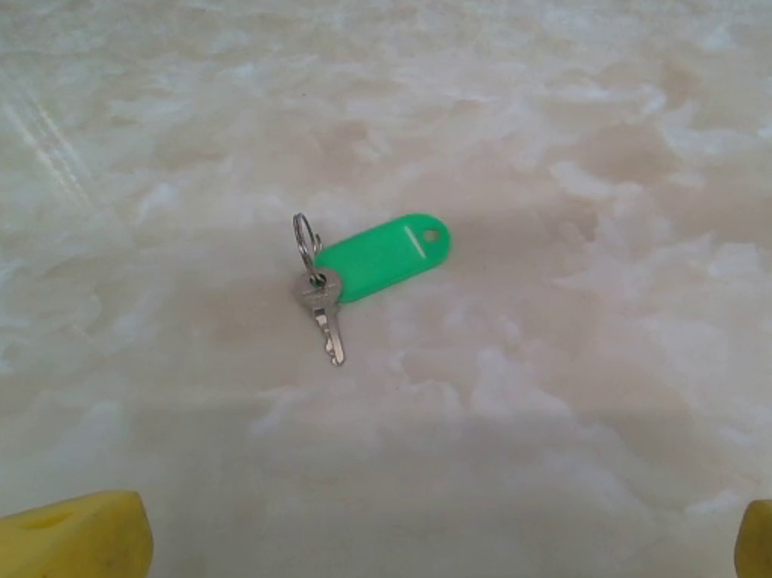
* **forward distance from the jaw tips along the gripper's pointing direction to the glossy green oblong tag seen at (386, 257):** 11 cm
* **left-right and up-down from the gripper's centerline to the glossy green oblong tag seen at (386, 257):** 2 cm to the left, then 0 cm up
